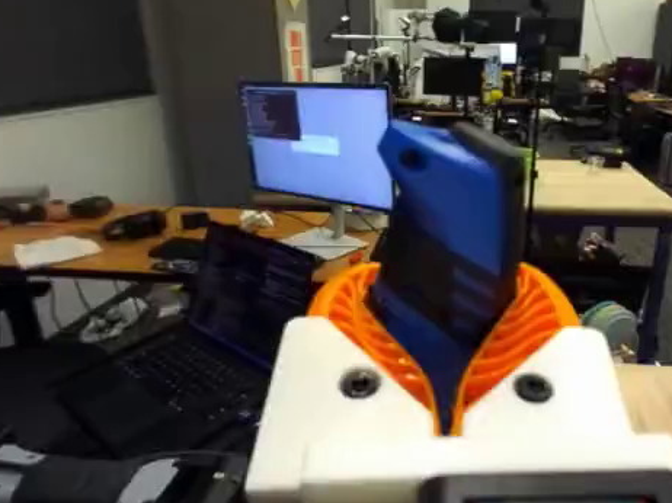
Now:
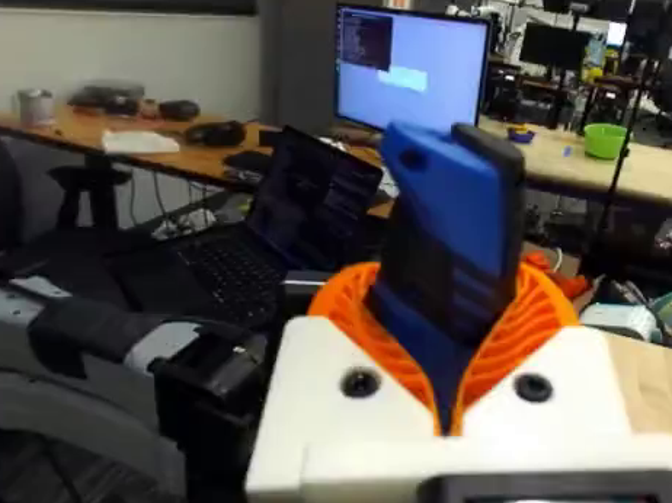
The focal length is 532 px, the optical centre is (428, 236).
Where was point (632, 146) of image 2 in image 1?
[539, 165]
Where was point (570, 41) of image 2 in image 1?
[467, 69]
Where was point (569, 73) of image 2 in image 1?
[471, 98]
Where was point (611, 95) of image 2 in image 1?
[513, 120]
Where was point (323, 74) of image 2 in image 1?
[236, 146]
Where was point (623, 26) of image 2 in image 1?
[513, 46]
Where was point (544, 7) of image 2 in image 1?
[438, 38]
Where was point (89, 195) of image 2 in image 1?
[7, 313]
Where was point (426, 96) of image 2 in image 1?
[340, 159]
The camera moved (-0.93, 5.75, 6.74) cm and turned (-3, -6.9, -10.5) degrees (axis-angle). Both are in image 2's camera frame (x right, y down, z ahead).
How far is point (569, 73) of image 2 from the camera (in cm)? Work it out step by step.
Same point in image 1: (471, 98)
Lens distortion: small
Without the rotation = (471, 98) rotated by (3, 6.9, 10.5) degrees = (565, 81)
Parallax in y = 81 − 73 = 8 px, too small to triangulate
Depth by eye ≈ 432.4 cm
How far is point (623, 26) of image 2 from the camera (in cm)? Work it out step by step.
Same point in image 1: (513, 46)
Lens distortion: small
Without the rotation = (513, 46) rotated by (3, 6.9, 10.5) degrees = (620, 33)
Parallax in y = 33 − 26 = 7 px, too small to triangulate
Depth by eye ≈ 522.7 cm
